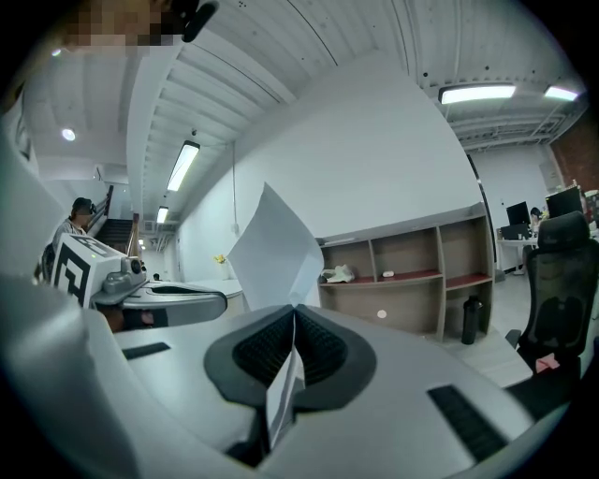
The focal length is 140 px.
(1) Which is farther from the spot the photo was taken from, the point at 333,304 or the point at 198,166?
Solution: the point at 198,166
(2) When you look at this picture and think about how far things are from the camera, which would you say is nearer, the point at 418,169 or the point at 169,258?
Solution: the point at 418,169
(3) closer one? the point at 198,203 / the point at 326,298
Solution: the point at 326,298
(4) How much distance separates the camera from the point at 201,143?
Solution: 5.1 feet
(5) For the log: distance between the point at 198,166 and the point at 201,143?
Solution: 1.8 feet
